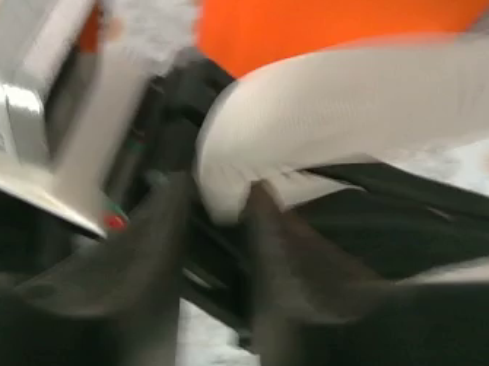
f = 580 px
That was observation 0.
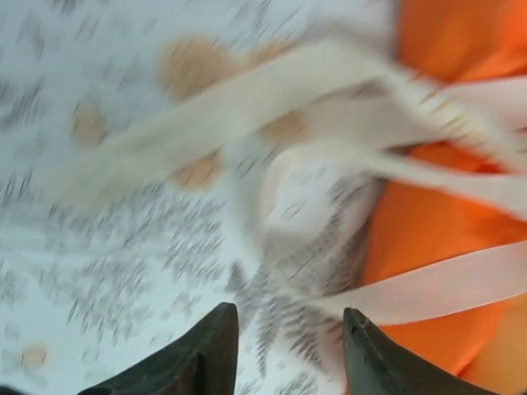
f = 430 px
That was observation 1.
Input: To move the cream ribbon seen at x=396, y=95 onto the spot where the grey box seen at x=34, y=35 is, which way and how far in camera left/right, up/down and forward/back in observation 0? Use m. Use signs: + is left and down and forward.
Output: 0.10, -0.01, -0.02
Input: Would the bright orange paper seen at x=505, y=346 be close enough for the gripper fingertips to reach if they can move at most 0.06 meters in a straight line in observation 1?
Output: No.
